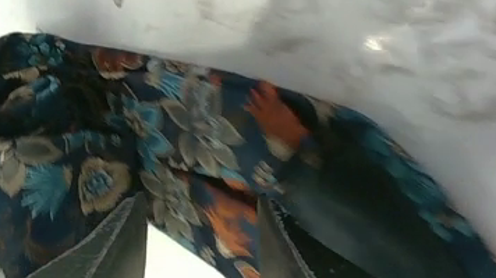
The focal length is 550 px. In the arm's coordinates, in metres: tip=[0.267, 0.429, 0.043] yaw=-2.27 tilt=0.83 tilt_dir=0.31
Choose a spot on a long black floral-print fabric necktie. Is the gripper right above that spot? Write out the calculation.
Long black floral-print fabric necktie: at (41, 129)
Going straight down, the gripper lands at: (235, 189)
Offset right in the picture ≈ -0.065 m
Offset up in the picture ≈ 0.007 m
Picture right, in the arm's axes = (cos(yaw), sin(yaw)) = (cos(-2.27), sin(-2.27)) = (-0.644, -0.765)
Picture up, in the arm's axes = (-sin(yaw), cos(yaw)) = (0.765, -0.644)
Move = offset right * picture right + offset up * picture up = -0.065 * (-0.644, -0.765) + 0.007 * (0.765, -0.644) = (0.047, 0.045) m
Target = tip + move = (0.267, 0.429) + (0.047, 0.045) = (0.314, 0.474) m
Distance to move = sqrt(0.047^2 + 0.045^2) = 0.065 m
Lined up (within 0.02 m)? 0.065 >= 0.02, so no
